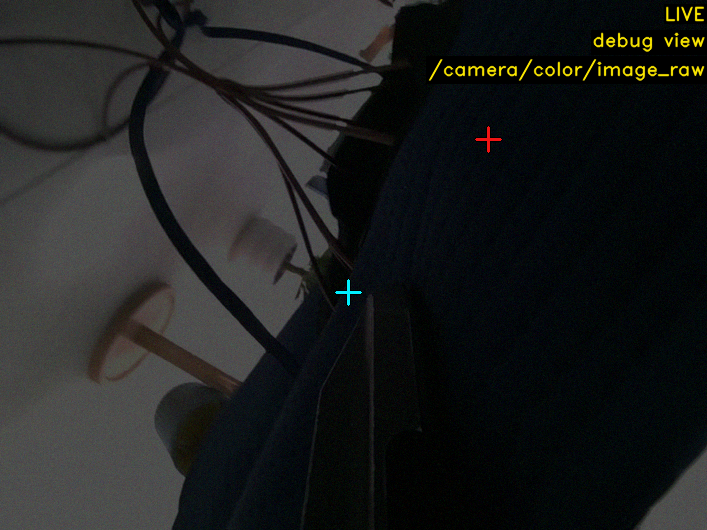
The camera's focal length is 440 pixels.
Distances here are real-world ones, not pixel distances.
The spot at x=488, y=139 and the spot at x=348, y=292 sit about 5.6 centimetres from each other.
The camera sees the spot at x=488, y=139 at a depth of 9.0 centimetres.
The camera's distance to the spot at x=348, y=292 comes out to 12.4 centimetres.
